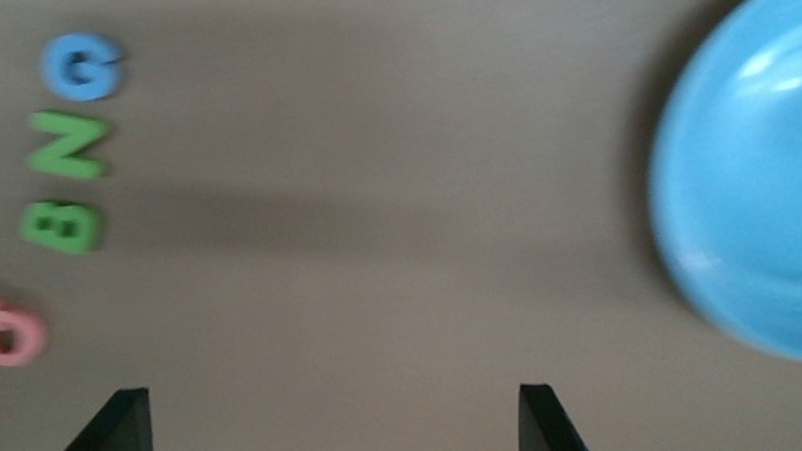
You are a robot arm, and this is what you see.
In this image, the depth of the blue plate @ (793, 168) is roughly 30.0 cm.
Centering the tool tip on the blue plate @ (793, 168) calls for a sideways translation of 21.5 cm right.
In the gripper's camera frame, the direction toward the blue plate @ (793, 168) is up.
